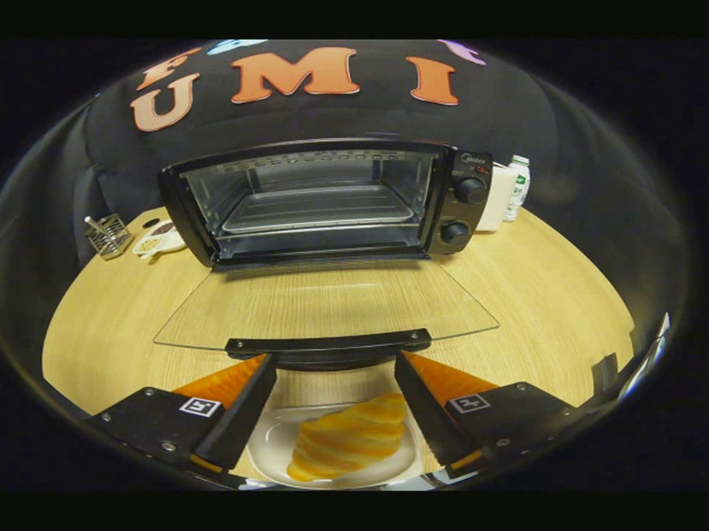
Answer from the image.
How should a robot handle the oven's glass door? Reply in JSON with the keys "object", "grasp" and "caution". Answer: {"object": "oven glass door", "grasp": "hold or push the black handle along its outer edge", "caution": "swing it gently on its hinge and do not press hard on the glass"}
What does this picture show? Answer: A gripper's two fingers are on either side of a plate holding a croissant-shaped pastry, in front of an open black toaster oven on a wooden table.
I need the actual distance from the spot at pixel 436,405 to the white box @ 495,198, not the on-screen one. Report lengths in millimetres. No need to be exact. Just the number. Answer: 400
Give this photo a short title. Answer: Croissant before an open toaster oven
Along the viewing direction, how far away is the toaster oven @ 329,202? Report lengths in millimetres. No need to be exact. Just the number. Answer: 353
